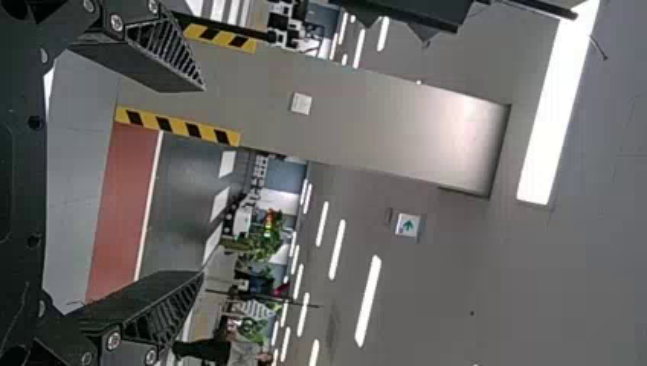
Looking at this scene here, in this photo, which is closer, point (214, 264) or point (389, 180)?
point (389, 180)

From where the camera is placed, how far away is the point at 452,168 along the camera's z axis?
2381 mm

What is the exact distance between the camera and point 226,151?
550.4cm

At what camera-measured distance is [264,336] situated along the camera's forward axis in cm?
720.5

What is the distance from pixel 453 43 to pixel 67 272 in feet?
12.294

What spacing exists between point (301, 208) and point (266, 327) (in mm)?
2755

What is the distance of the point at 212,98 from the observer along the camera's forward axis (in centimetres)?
209.1

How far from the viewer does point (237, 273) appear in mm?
6920

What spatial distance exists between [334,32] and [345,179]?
9.990ft

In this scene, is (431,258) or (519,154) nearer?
(519,154)

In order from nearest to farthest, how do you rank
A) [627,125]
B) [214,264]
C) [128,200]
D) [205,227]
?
1. [627,125]
2. [128,200]
3. [205,227]
4. [214,264]

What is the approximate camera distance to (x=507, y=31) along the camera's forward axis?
2.604 metres

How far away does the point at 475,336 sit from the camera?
2.341 metres

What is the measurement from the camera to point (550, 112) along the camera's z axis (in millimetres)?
2029

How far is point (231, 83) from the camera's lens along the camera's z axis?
209.9 centimetres

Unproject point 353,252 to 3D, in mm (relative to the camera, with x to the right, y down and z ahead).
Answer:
(480, 1176, 5462)

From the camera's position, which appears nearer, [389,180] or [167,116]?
[167,116]

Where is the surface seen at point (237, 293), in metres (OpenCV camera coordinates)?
(-1.822, 2.360, 6.913)

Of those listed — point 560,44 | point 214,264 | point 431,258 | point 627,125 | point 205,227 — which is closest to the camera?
point 627,125

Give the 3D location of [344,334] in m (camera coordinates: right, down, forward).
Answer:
(0.307, 2.376, 5.088)

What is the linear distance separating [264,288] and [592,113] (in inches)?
256.13

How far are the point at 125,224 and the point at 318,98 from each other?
1.896 metres

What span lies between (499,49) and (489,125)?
0.755m
